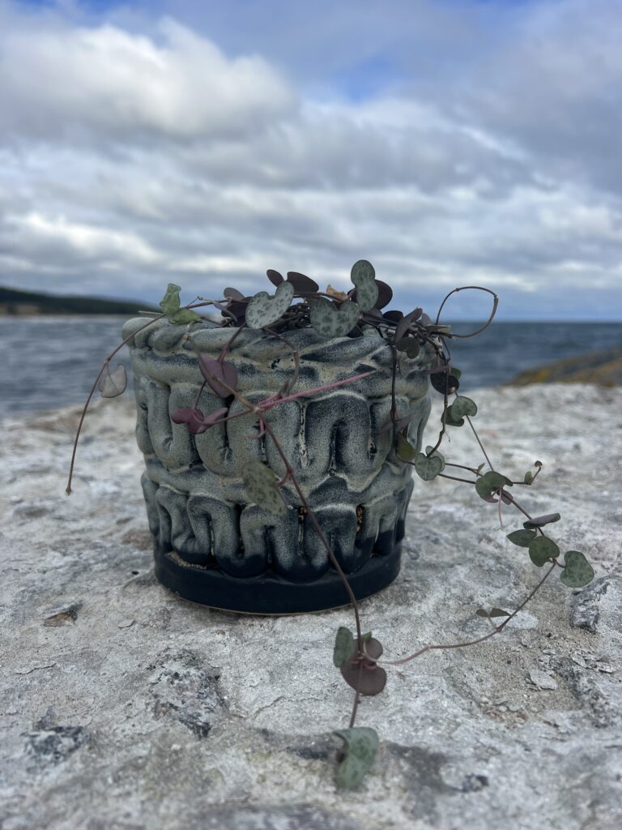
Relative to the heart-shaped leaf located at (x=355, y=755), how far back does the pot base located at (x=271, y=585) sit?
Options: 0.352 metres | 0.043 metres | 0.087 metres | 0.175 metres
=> 0.087 metres
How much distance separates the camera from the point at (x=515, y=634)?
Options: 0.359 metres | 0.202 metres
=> 0.359 metres
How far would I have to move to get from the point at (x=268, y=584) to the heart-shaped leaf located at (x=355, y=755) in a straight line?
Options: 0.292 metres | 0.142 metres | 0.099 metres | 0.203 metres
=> 0.099 metres
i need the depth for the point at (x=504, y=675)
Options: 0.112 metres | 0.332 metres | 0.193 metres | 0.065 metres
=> 0.332 metres
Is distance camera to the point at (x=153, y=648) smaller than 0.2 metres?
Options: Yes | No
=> No
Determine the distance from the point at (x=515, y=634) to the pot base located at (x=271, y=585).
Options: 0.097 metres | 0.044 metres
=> 0.097 metres
